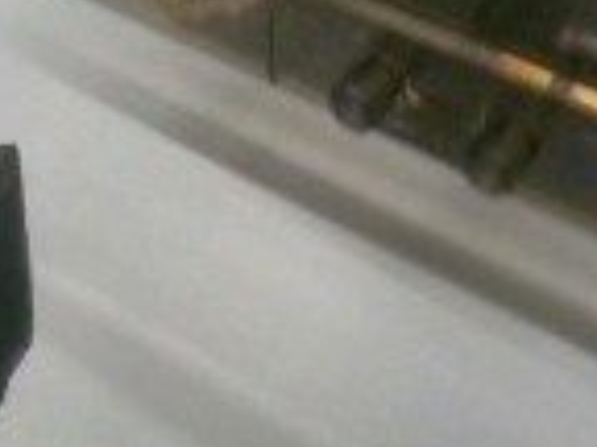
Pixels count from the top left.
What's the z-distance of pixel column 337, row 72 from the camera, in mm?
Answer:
161 millimeters.
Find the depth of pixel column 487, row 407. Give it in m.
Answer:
0.207 meters.
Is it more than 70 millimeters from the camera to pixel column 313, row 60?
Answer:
Yes.
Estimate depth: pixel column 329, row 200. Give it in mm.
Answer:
245 millimeters.
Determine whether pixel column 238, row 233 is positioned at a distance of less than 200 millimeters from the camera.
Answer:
No.
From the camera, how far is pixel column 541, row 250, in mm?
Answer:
236 millimeters.
